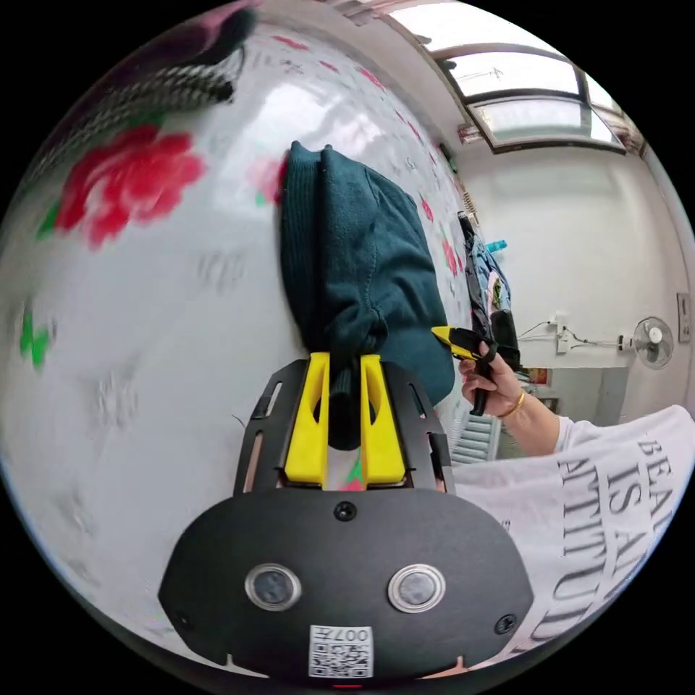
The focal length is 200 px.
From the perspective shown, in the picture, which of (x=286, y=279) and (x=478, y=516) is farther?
(x=286, y=279)

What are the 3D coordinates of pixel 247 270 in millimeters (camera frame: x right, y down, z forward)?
(-70, -55, 120)

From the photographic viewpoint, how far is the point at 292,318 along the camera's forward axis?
0.147m

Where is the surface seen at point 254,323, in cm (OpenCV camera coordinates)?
(-6.4, -2.0, 12.6)

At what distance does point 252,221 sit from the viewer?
12.0 cm

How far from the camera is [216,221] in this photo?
101mm

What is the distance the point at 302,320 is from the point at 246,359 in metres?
0.049

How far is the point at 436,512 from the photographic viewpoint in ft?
0.144

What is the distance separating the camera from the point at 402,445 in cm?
7.1

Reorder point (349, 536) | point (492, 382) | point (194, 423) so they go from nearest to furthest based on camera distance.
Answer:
point (349, 536) → point (194, 423) → point (492, 382)

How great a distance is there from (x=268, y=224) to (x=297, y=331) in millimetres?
87

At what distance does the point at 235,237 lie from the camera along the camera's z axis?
0.369 feet

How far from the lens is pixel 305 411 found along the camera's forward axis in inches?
3.26

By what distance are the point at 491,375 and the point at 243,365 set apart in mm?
315

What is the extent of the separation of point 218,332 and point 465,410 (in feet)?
2.080

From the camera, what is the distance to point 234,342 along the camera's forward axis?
0.382ft

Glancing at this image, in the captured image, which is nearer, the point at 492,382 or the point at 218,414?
the point at 218,414
